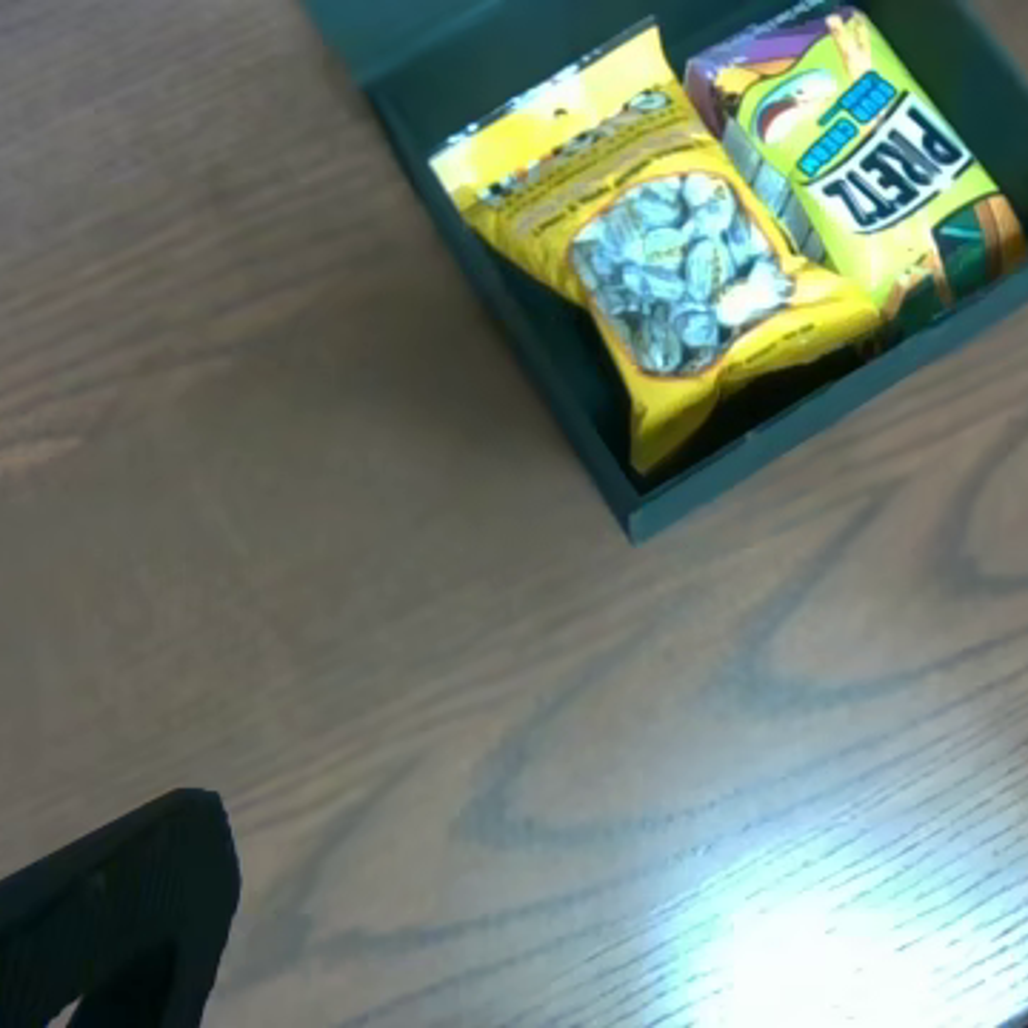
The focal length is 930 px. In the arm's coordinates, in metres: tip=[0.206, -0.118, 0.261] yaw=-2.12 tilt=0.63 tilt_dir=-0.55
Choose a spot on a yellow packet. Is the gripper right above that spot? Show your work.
Yellow packet: pixel (589, 181)
Going straight down, the gripper lands at: (645, 726)
Offset right in the picture ≈ -0.023 m
Offset up in the picture ≈ 0.206 m
Picture right, in the arm's axes = (cos(yaw), sin(yaw)) = (cos(-2.12), sin(-2.12)) = (-0.522, -0.853)
Picture up, in the arm's axes = (-sin(yaw), cos(yaw)) = (0.853, -0.522)
Move = offset right · picture right + offset up · picture up = -0.023 · (-0.522, -0.853) + 0.206 · (0.853, -0.522) = (0.188, -0.088) m
Goal = tip + move = (0.206, -0.118) + (0.188, -0.088) = (0.394, -0.206) m
Length of the move = √(0.188² + (-0.088)²) = 0.208 m
Lined up (within 0.02 m)? 0.208 ≥ 0.02, so no
